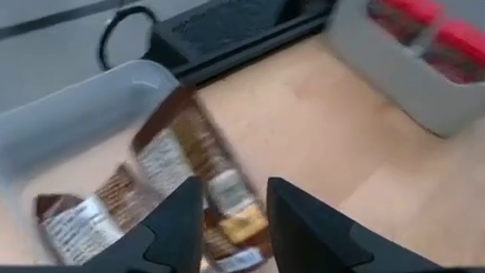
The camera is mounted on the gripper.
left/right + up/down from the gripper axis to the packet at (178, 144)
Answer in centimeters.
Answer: In the end effector's frame, pointing the fingers straight at the packet at (178, 144) calls for a shift of 2.5 cm to the left and 3.2 cm down.
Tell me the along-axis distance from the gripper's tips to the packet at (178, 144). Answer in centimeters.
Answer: 12.6 cm more.
